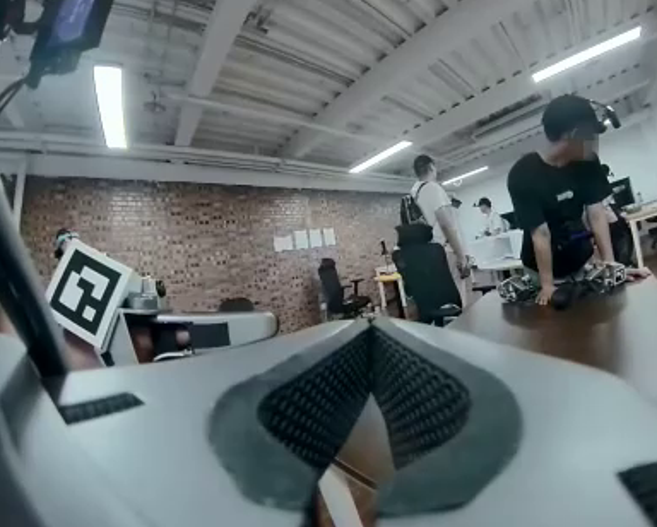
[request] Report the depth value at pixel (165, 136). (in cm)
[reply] 293 centimeters
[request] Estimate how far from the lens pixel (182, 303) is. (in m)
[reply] 3.16 meters
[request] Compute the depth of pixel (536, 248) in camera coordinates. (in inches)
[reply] 35 inches
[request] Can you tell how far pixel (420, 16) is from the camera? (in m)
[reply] 1.42 meters
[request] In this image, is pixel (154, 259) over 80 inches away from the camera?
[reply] yes
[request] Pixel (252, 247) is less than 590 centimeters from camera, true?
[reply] yes
